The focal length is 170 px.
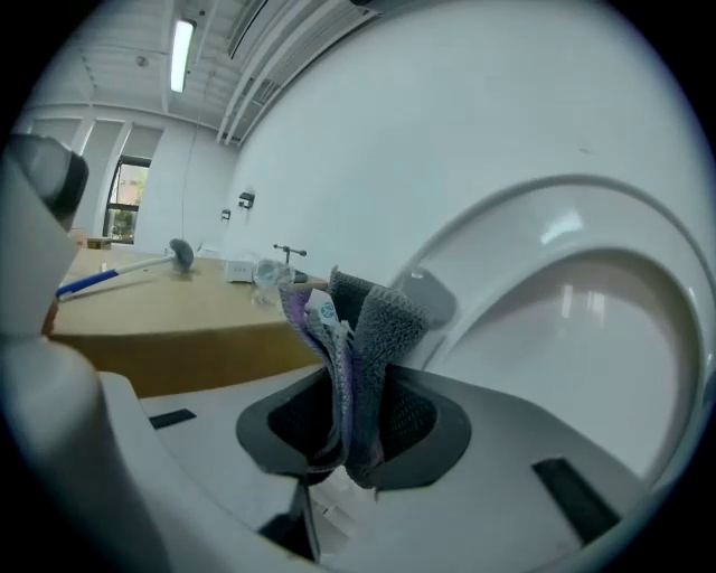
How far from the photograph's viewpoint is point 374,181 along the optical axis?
16.67 inches

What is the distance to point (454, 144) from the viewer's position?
29.1cm

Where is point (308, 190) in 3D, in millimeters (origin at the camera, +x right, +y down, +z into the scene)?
(-204, -367, 615)

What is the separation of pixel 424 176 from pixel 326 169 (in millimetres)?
397

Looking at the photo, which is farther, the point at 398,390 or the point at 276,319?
the point at 276,319

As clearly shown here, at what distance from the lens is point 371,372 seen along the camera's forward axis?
0.277 feet

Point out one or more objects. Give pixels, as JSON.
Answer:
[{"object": "cloth", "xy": [364, 326]}]

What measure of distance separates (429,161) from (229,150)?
2815mm

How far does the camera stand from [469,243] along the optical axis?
9.9cm

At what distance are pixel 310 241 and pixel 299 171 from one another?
40.3 cm

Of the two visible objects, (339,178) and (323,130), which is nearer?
(339,178)

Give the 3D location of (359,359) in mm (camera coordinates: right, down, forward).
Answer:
(0, 42, 85)

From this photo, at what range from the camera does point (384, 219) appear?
0.399 metres

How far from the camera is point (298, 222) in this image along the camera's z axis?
2.074 feet

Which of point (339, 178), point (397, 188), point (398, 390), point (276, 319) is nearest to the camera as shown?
point (398, 390)

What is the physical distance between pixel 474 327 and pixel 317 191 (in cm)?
64.7

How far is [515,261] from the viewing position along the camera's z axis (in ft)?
0.264

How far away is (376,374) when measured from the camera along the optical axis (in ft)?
0.277
